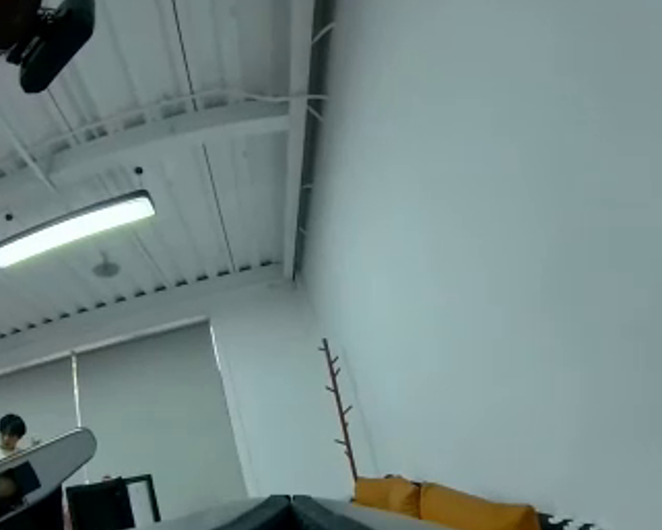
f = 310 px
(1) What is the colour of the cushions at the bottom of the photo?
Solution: Orange-yellow
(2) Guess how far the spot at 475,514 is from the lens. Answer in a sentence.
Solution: It's 0.64 m away.
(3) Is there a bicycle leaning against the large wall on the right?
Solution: No
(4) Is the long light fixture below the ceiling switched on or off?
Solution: The light fixture is switched on.
